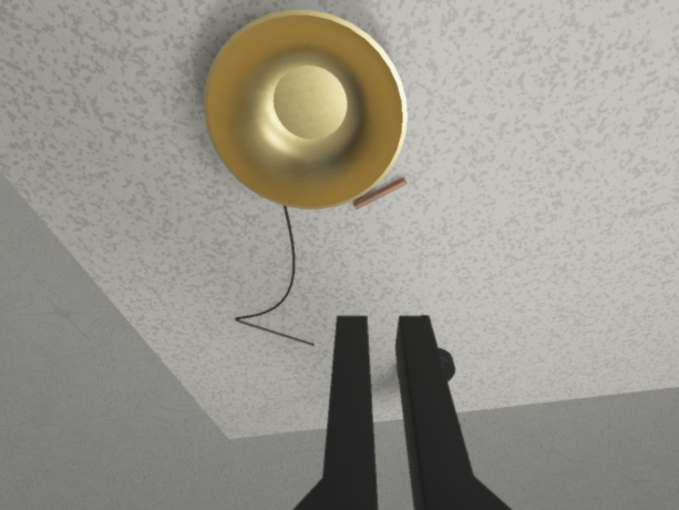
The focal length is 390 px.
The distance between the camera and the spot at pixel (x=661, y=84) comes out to 340 mm.
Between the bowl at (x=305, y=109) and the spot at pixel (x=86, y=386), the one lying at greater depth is the spot at pixel (x=86, y=386).
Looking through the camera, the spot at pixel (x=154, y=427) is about 2149 mm away.
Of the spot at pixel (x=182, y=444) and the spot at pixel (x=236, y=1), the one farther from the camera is the spot at pixel (x=182, y=444).
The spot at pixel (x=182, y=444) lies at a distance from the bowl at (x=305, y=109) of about 2439 mm.
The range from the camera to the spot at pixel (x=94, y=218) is 433 mm.
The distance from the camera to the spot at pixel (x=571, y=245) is 460 mm.
